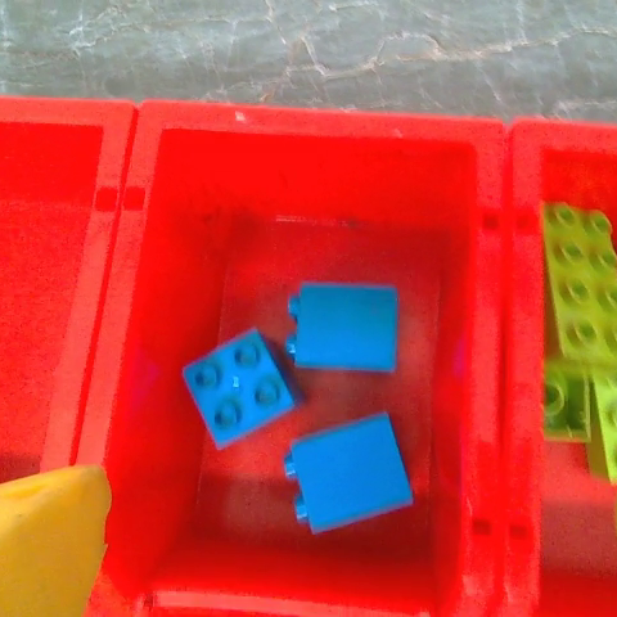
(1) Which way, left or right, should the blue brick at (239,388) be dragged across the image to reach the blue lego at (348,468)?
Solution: right
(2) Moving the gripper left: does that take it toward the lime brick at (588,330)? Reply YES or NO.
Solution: NO
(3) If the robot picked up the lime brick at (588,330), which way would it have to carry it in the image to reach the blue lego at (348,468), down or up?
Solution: down
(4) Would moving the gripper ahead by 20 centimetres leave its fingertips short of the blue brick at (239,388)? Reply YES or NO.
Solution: NO
